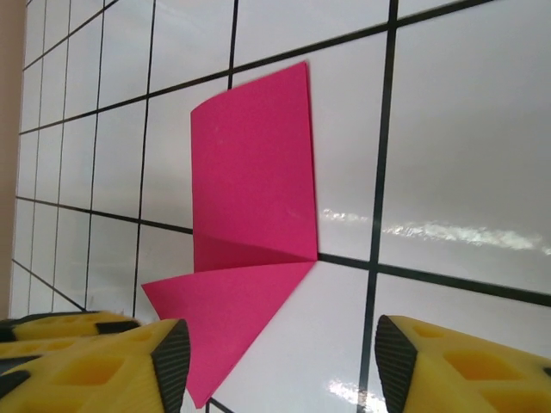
the paper at (255,232) from gripper fingertips (centimeters): 10
